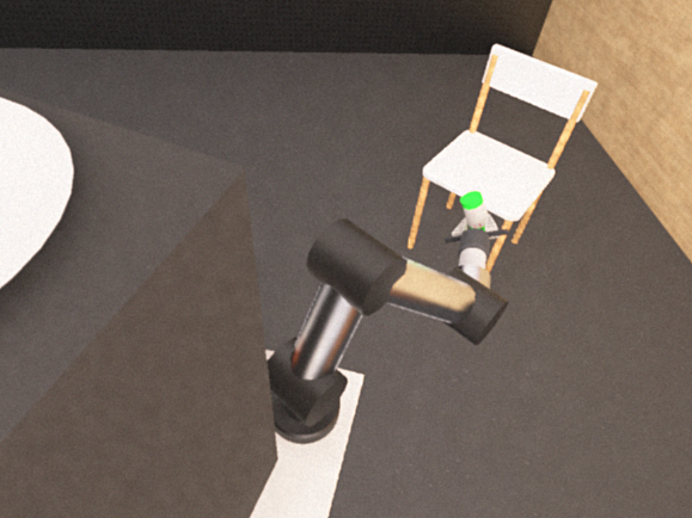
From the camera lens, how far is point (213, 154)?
2695mm

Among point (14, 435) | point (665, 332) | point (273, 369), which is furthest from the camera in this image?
point (665, 332)

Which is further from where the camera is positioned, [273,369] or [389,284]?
[273,369]

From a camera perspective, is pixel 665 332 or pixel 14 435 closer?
pixel 14 435

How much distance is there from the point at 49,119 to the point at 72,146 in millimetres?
42

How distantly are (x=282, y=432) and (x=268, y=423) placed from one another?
162mm

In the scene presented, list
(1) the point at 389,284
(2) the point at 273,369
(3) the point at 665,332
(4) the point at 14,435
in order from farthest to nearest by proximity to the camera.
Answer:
(3) the point at 665,332, (2) the point at 273,369, (1) the point at 389,284, (4) the point at 14,435

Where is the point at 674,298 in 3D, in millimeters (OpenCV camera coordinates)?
(1532, 187, 2218)

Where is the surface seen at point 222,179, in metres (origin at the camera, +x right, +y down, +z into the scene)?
(-0.088, -0.056, 0.346)

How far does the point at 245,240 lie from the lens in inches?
15.59

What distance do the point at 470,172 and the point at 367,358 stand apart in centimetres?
87.3

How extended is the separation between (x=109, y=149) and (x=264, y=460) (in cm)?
52.5

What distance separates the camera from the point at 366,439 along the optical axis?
1691mm

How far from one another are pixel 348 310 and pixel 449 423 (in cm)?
125.0

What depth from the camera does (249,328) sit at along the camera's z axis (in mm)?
471

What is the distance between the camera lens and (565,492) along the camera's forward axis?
161.3 cm

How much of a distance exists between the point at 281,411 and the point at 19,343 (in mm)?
625

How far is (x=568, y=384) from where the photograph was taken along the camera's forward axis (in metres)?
1.885

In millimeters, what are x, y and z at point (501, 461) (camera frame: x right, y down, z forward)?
(544, 710, 1669)

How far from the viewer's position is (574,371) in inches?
75.83

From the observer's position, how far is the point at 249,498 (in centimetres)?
70.2

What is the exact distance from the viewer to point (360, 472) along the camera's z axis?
5.304 feet
